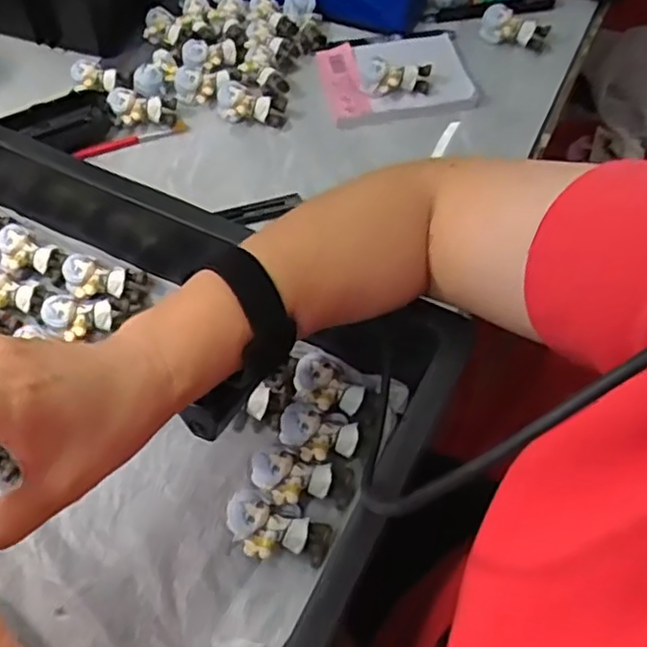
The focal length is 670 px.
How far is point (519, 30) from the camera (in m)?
0.593
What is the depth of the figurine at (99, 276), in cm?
51.1
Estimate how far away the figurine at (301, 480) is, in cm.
41.9
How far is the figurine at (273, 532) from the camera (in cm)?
40.9
